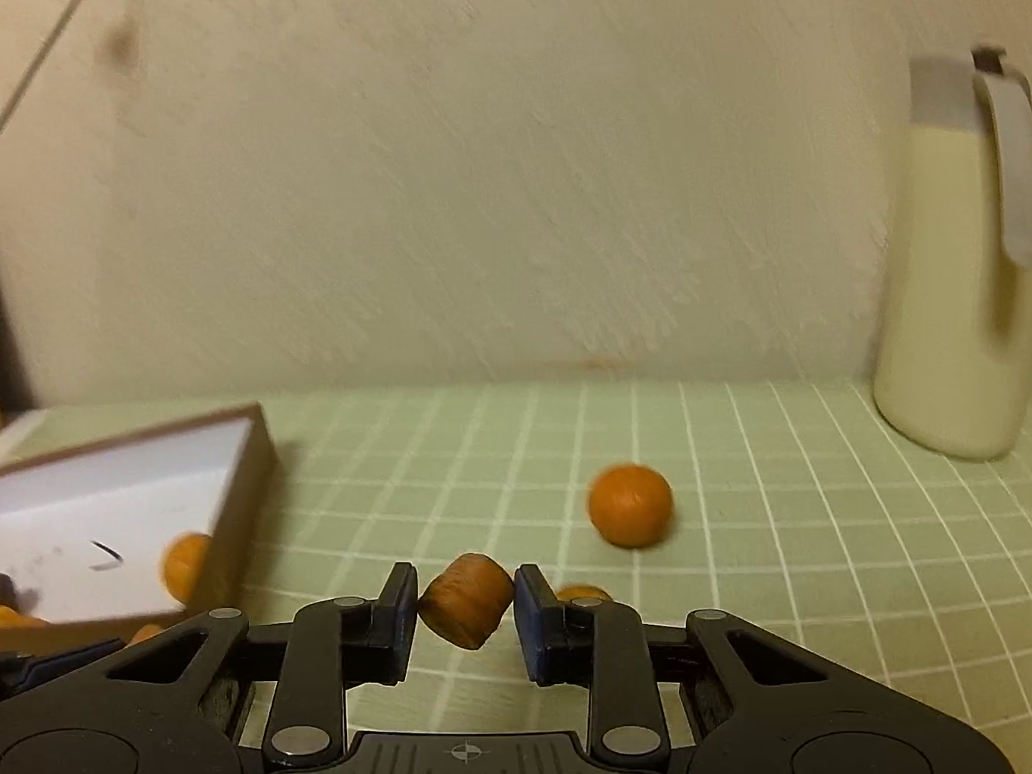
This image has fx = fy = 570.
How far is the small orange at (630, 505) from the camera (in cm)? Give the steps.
Actual span: about 4.2 cm
Edges: (630, 463), (630, 548)
Span in the image = 548 - 463 = 85 px
Distance = focal length * actual span / span in the image = 570 * 4.2 / 85 = 28.2 cm
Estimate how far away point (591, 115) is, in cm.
36.1
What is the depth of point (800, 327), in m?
0.398
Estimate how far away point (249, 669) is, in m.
0.085
